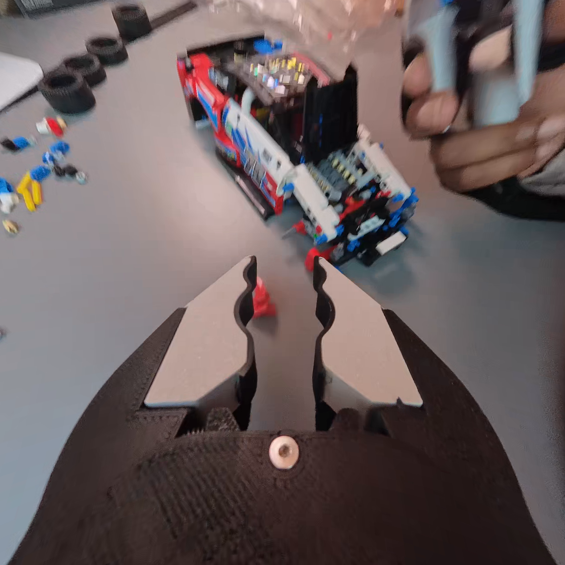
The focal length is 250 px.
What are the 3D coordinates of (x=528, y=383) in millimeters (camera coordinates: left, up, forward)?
(-181, -75, 180)

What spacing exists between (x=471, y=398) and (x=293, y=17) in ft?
1.642

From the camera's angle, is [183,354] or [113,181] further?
[113,181]

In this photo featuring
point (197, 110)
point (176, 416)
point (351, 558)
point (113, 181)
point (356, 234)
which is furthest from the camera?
point (197, 110)

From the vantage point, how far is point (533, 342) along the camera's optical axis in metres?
0.194

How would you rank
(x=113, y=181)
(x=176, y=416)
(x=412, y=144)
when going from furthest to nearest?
(x=412, y=144), (x=113, y=181), (x=176, y=416)

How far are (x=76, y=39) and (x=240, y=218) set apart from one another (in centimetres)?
36.5

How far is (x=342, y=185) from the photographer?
210 mm

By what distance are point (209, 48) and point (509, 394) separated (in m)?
0.399

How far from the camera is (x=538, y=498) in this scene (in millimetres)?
149

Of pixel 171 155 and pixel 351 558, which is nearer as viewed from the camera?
pixel 351 558

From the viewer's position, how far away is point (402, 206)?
220mm

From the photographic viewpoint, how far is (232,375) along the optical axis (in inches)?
2.74

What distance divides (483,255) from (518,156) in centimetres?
10.3

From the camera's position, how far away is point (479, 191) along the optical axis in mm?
258

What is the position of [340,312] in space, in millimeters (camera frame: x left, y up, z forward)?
(-22, -11, 92)

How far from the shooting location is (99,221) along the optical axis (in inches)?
8.46

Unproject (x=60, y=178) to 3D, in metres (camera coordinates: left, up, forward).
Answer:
(0.204, 0.096, 0.231)

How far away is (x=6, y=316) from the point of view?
0.176 meters

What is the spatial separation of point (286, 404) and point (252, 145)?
203 mm

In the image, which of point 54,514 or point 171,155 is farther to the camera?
point 171,155

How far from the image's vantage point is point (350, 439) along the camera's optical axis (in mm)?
52

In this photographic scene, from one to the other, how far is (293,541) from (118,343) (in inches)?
6.94
